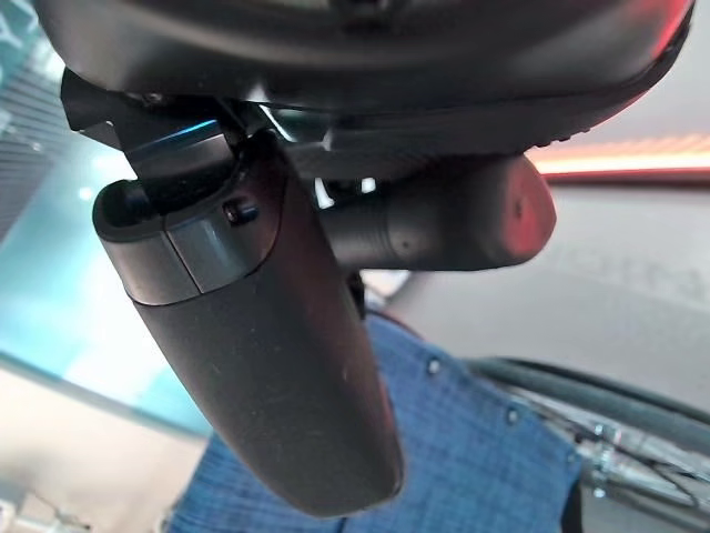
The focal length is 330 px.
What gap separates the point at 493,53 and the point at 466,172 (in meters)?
0.07

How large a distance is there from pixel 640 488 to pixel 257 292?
0.56 m

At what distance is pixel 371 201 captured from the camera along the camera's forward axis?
0.12 metres

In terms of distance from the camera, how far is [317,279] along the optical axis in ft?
0.20

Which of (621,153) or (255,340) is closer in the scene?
(255,340)

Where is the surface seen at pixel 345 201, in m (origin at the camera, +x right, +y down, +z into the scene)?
(-0.002, -0.028, 0.121)

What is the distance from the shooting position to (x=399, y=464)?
0.268 feet

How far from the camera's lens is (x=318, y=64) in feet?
0.15

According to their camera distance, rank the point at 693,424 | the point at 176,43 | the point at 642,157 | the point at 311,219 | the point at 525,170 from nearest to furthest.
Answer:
1. the point at 176,43
2. the point at 311,219
3. the point at 525,170
4. the point at 693,424
5. the point at 642,157

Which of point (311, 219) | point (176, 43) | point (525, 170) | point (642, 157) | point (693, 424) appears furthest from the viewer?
point (642, 157)

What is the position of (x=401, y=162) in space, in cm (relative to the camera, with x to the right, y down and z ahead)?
(1.2, -2.8, 8.2)

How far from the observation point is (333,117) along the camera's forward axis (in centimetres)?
5.5

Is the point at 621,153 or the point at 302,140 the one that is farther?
the point at 621,153

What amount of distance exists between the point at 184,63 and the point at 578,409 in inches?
17.20

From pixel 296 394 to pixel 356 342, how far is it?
15mm

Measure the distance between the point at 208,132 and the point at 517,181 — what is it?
0.10 m

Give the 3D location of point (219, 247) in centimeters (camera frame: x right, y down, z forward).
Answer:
(-2.0, -0.5, 5.1)

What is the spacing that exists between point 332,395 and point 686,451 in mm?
413

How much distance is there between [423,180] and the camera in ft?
0.38

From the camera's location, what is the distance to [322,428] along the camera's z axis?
2.62 inches

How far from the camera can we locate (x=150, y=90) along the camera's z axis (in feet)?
0.16

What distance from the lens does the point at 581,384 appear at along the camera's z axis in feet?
1.11

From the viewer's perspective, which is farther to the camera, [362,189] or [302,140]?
[362,189]
